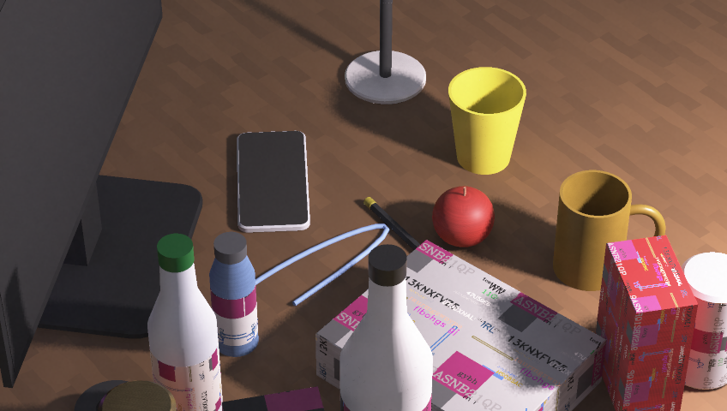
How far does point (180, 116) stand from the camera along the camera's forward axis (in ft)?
6.80

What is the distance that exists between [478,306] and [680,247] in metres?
0.26

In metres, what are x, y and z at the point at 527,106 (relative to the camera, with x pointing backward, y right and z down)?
(-2.086, 0.180, -0.109)

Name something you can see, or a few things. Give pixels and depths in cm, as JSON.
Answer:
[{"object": "monitor", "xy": [57, 169], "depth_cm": 170.7}]

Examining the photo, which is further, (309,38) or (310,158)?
(309,38)

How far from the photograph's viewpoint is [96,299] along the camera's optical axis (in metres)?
1.85

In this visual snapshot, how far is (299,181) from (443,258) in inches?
8.88

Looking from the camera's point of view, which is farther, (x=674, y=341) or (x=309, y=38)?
(x=309, y=38)

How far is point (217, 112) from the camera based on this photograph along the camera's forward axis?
207.8 cm

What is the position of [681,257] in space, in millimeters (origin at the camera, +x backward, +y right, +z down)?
(-1908, 319, 52)

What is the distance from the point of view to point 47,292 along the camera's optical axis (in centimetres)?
171.9

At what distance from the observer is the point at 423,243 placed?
1.84 meters

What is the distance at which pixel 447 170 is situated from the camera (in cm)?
200.6

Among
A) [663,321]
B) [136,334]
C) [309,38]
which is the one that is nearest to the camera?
[663,321]

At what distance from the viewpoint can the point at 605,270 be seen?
5.660 feet

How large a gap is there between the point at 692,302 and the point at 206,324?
42.3 cm

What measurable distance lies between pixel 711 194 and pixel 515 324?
1.103 feet

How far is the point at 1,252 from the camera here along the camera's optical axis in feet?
5.15
